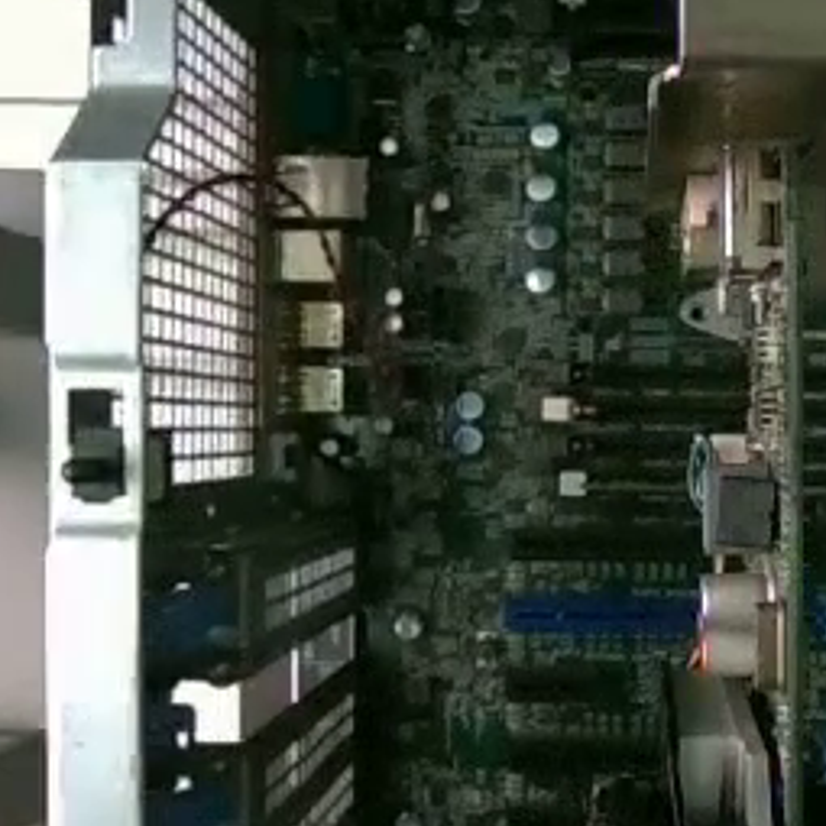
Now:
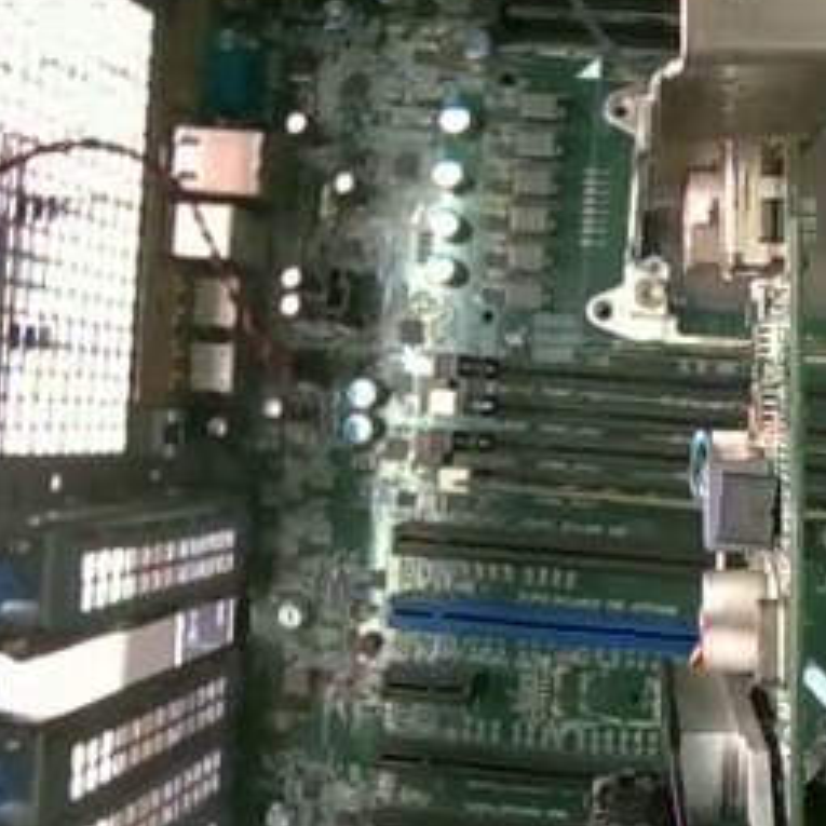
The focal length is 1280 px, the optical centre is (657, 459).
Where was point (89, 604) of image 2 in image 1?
[270, 624]
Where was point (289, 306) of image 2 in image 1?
[392, 325]
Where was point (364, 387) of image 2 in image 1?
[472, 399]
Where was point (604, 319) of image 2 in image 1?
[697, 319]
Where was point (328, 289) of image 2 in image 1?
[429, 307]
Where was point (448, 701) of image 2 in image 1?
[569, 699]
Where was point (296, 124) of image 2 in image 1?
[389, 148]
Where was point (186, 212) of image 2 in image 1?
[292, 238]
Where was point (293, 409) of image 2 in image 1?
[399, 425]
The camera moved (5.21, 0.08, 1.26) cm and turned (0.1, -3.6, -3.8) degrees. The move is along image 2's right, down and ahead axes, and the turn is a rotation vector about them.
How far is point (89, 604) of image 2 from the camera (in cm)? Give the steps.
Same point in image 1: (270, 624)
Lens distortion: small
Without the rotation = (270, 624) rotated by (-0.1, 3.6, 3.8) degrees = (346, 601)
Shift in x = 346 − 89 = 257 px
Pixels from centre = 346 − 657 = -311 px
Depth = (focal length × move right − pixels from centre × move ahead) / shift = (1280 × 5.21 − (-311) × 1.26) / 257 = (6668.8 − (-391.86)) / 257 = 7060.66 / 257 = 27.5 cm
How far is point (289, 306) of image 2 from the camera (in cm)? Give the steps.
Same point in image 1: (392, 325)
Lens distortion: small
Without the rotation = (392, 325) rotated by (-0.1, 3.6, 3.8) degrees = (484, 314)
Shift in x = 484 − 289 = 195 px
Pixels from centre = 484 − 657 = -173 px
Depth = (focal length × move right − pixels from centre × move ahead) / shift = (1280 × 5.21 − (-173) × 1.26) / 195 = (6668.8 − (-217.98)) / 195 = 6886.78 / 195 = 35.3 cm
